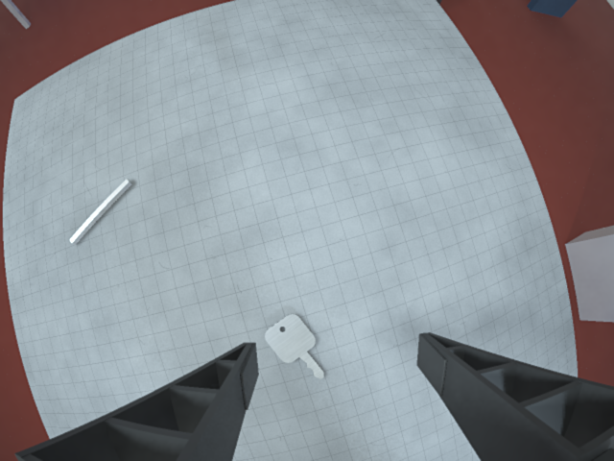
Sideways move to line up with the key @ (293,342), please. In mm, please. Left 21 millimetres.
Which way, and how far, should the hand shift sideways to be centered on the driver bit @ (101,211), in mm? Left 172 millimetres.
For the hand to aim right at the driver bit @ (101,211), up or down according to its camera? Up.
Would the jaws have to travel up or down in the wrist-cam image to be aimed directly at the point at (250,406)? Down.
wrist camera vertical offset from the tool axis to the point at (129,267)
In mm, please. Up 15 millimetres.
Check whether the point at (287,363) lies right of the TCP. (yes/no) No.
